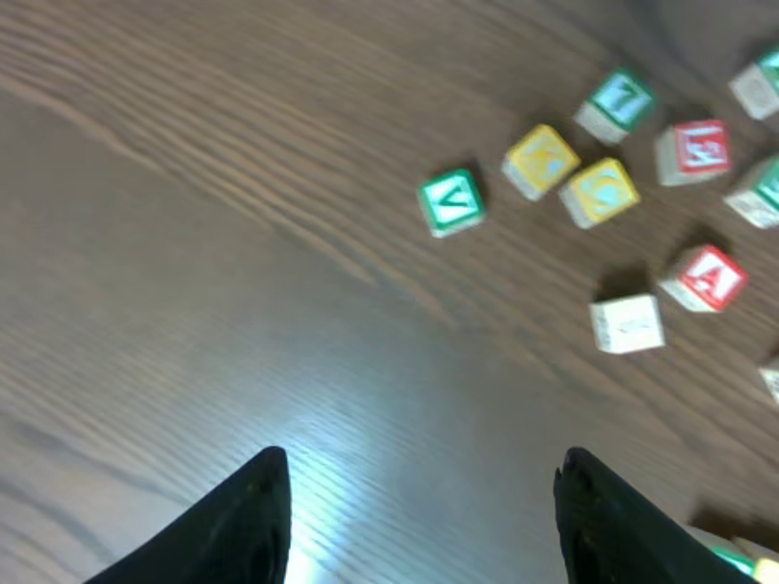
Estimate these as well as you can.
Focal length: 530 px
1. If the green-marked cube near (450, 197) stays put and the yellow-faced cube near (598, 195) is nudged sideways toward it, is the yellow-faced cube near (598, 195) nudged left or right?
left
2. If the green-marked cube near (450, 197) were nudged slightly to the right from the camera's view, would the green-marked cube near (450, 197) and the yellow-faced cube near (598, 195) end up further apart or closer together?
closer together
